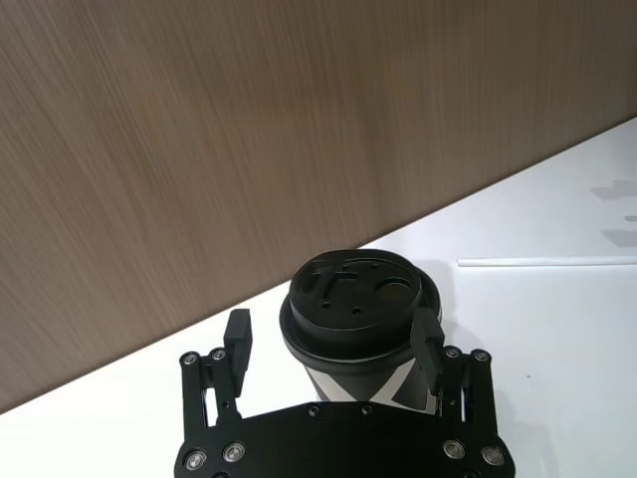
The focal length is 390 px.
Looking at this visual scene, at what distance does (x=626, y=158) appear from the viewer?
502 mm

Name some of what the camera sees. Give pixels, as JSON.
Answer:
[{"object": "cup", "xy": [354, 298]}]

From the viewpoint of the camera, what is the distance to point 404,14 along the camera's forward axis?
0.37 m

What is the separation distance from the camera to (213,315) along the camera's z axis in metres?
0.41

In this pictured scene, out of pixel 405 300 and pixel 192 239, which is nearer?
pixel 405 300

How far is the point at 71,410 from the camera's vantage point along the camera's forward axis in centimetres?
32.3

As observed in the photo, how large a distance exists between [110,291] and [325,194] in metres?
0.22

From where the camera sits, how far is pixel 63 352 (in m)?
0.35

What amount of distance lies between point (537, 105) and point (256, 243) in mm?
399

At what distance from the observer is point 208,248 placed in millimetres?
375

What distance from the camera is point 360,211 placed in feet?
1.44

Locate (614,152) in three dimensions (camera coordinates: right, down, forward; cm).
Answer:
(40.0, -11.8, 52.2)

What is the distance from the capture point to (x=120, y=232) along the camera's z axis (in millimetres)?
334

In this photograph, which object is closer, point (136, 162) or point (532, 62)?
point (136, 162)

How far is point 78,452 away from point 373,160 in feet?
1.20

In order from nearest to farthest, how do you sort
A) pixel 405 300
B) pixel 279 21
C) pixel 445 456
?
1. pixel 445 456
2. pixel 405 300
3. pixel 279 21

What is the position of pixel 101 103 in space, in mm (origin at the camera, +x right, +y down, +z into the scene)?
(-162, -103, 291)

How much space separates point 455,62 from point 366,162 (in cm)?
14.4
